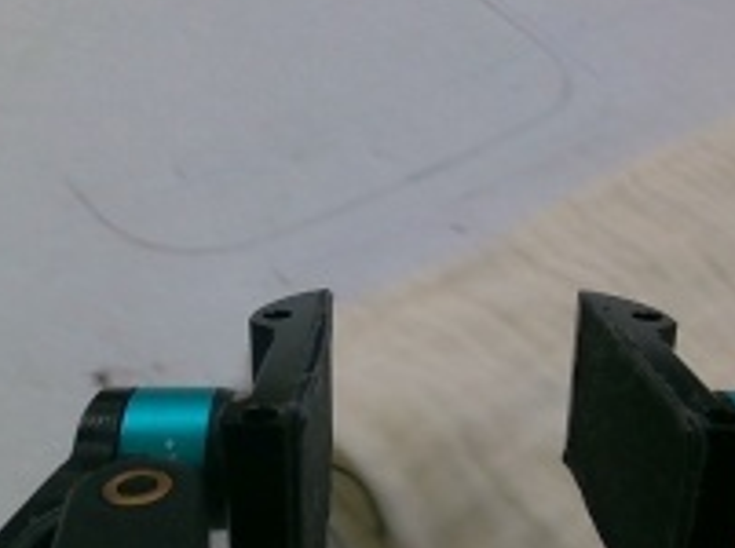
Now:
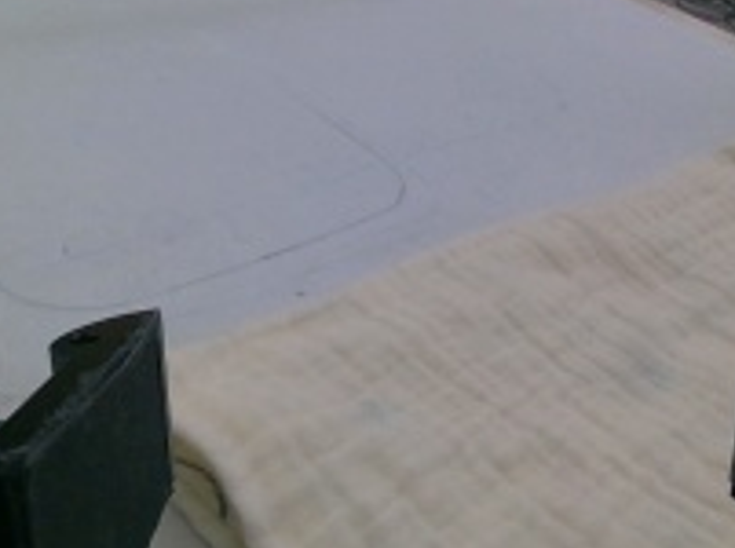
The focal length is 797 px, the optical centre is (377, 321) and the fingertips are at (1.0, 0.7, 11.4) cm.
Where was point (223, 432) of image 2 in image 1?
[374, 431]
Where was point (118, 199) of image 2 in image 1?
[236, 103]
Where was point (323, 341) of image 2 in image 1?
[486, 304]
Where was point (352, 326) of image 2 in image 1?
[521, 283]
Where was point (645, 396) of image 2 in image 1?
out of view
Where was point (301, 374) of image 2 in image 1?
[462, 349]
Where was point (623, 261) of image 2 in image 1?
out of view
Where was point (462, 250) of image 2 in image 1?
[647, 173]
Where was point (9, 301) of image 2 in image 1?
[119, 242]
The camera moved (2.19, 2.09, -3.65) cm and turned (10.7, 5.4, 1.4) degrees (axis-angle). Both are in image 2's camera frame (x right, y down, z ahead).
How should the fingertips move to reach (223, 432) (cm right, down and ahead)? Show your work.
In image 1: (374, 431)
Lens distortion: small
With the camera's turn undone = (374, 431) rotated by (-10.7, -5.4, -1.4) degrees = (301, 591)
Disparity in y = 591 - 432 = 159 px
Pixels from centre = 591 - 321 = 270 px
Depth = (focal length * move down - pixels from centre * move ahead) / disparity = (797 * 2.09 - 270 * (-3.65)) / 159 = (1665.73 - (-985.5)) / 159 = 2651.23 / 159 = 16.7 cm
Right of the camera = (x - centre x) * depth / focal length = (223 - 377) * 16.7 / 797 = -3.2 cm
Down from the camera = (y - centre y) * depth / focal length = (432 - 321) * 16.7 / 797 = 2.3 cm
Offset = (right, down, depth) - fingertips = (-3.2, 2.3, 16.7) - (1.0, 0.7, 11.4) = (-4.2, 1.6, 5.3) cm
Between the fingers? no
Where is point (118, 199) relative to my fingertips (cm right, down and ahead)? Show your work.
In image 1: (236, 103)
Lens distortion: small
With the camera's turn undone = (236, 103) rotated by (-10.7, -5.4, -1.4) degrees = (159, 258)
Disparity in y = 258 - 199 = 59 px
Pixels from centre = 258 - 321 = -63 px
Depth = (focal length * move down - pixels from centre * move ahead) / disparity = (797 * 2.09 - (-63) * (-3.65)) / 59 = (1665.73 - 229.95) / 59 = 1435.78 / 59 = 24.3 cm
Right of the camera = (x - centre x) * depth / focal length = (118 - 377) * 24.3 / 797 = -7.9 cm
Down from the camera = (y - centre y) * depth / focal length = (199 - 321) * 24.3 / 797 = -3.7 cm
Offset = (right, down, depth) - fingertips = (-7.9, -3.7, 24.3) - (1.0, 0.7, 11.4) = (-8.9, -4.4, 12.9) cm
Between the fingers? no
